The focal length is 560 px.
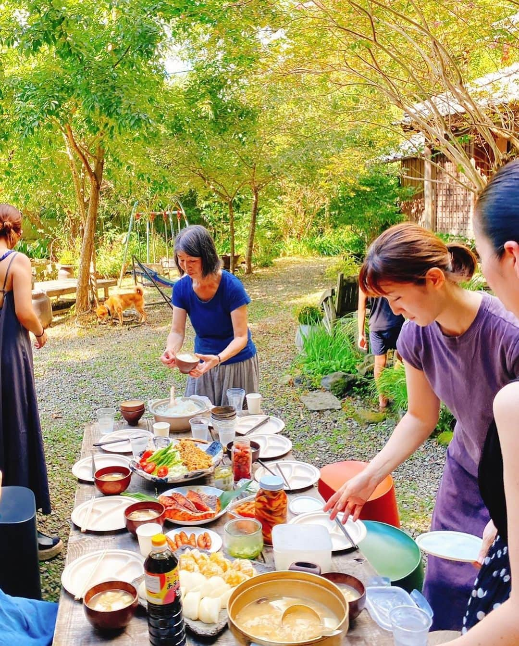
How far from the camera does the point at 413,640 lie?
136cm

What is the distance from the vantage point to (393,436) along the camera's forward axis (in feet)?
6.87

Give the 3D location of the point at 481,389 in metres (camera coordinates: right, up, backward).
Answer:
(0.74, -0.22, -1.85)

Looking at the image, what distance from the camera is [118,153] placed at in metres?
8.69

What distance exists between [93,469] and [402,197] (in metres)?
13.5

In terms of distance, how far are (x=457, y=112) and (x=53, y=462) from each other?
552cm

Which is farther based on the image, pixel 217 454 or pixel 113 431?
pixel 113 431

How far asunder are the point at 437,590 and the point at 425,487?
2.18m

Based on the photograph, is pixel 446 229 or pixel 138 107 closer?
pixel 138 107

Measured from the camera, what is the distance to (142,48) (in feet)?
22.0

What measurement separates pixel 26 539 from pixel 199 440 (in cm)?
87

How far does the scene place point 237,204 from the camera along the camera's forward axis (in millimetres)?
16219

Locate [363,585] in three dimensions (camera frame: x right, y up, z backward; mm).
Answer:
(303, -763, -1615)

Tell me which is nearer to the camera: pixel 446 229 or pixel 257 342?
pixel 257 342

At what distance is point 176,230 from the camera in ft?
56.0

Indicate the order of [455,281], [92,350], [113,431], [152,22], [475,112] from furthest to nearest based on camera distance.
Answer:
[92,350] → [152,22] → [475,112] → [113,431] → [455,281]

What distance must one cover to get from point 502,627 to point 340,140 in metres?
11.6

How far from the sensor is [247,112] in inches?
384

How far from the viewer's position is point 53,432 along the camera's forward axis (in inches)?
212

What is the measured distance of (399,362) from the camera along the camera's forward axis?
18.3 feet

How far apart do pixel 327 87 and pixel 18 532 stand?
24.9 feet

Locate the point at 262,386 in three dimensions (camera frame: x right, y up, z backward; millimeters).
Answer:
(31, -745, -6570)

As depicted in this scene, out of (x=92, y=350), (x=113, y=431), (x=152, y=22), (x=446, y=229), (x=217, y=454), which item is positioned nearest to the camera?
(x=217, y=454)
